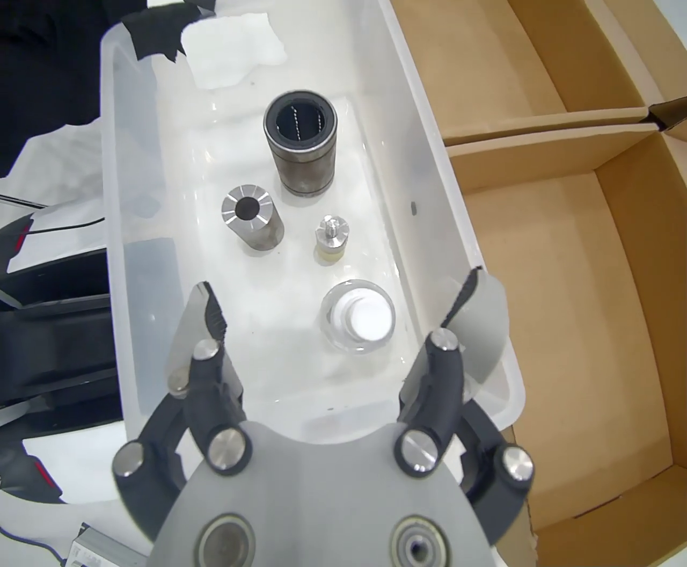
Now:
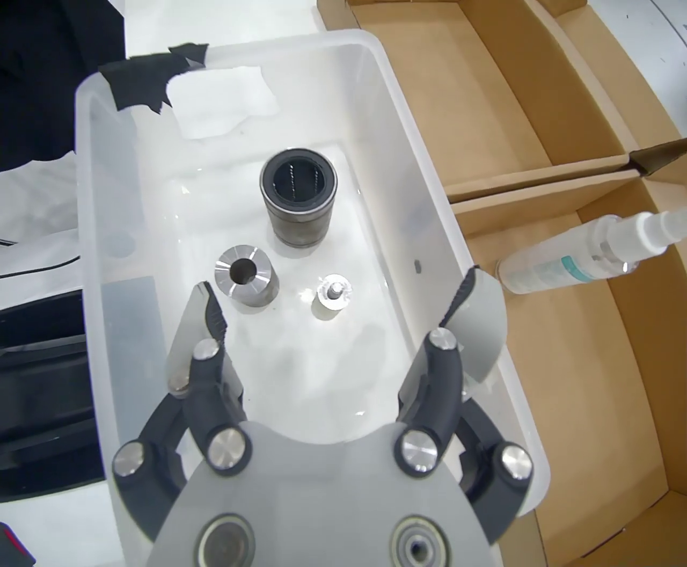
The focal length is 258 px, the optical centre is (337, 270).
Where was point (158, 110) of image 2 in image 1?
[173, 59]
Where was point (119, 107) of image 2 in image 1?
[139, 57]
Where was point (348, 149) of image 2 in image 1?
[356, 102]
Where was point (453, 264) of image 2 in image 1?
[443, 196]
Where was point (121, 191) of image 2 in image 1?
[141, 134]
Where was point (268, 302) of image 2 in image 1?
[273, 245]
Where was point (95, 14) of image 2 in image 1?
out of view
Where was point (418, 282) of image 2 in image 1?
[415, 224]
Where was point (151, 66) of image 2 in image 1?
[167, 16]
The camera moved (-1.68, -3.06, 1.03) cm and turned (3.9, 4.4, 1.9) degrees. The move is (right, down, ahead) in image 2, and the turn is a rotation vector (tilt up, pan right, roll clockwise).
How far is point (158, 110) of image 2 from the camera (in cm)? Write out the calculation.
Same point in image 1: (173, 59)
Lens distortion: too large to triangulate
Estimated depth: about 17.3 cm
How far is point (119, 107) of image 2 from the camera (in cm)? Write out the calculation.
Same point in image 1: (139, 57)
Lens distortion: too large to triangulate
Estimated depth: about 16.2 cm
